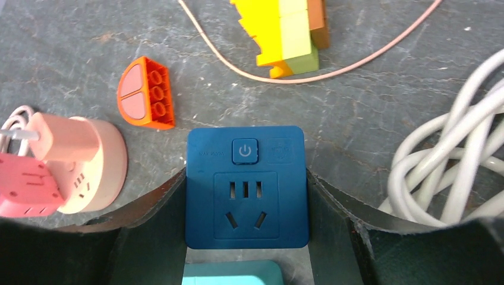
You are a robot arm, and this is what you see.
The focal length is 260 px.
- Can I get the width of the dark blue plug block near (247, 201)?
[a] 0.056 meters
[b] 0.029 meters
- [a]
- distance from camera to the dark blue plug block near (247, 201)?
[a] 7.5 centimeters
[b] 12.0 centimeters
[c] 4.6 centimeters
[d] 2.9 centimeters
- [b]
